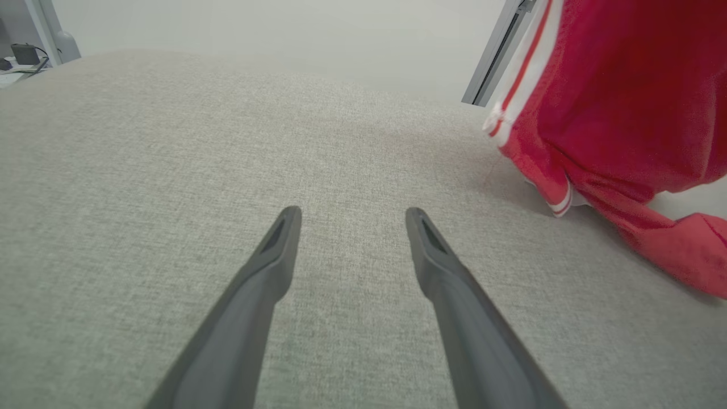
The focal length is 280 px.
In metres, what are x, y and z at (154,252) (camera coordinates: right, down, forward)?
(-0.103, 0.028, 0.135)

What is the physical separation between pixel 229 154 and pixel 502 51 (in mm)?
649

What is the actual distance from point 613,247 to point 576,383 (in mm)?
118

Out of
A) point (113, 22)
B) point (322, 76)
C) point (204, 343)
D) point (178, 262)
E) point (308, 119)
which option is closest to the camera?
point (204, 343)

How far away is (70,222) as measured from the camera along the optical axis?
0.452 ft

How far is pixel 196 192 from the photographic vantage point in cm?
16.5

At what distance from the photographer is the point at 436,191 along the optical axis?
0.670 feet

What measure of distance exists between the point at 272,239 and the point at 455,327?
58mm

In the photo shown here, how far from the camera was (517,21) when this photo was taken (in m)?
0.569

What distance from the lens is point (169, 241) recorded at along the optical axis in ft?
0.460

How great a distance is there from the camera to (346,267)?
148 mm

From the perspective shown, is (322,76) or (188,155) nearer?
(188,155)

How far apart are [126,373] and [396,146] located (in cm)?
21.4

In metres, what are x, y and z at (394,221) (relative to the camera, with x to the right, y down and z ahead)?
(0.020, 0.016, 0.176)

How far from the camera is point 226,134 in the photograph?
0.211m

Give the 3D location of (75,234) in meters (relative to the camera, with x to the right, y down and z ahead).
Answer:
(-0.144, 0.019, 0.134)

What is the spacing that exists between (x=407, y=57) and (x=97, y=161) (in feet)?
1.964

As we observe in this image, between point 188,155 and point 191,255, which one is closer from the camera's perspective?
point 191,255

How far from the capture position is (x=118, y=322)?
0.112 meters

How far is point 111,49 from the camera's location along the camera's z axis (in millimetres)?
633

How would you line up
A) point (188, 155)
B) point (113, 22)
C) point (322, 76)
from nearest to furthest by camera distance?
point (188, 155), point (322, 76), point (113, 22)

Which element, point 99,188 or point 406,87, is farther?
point 406,87
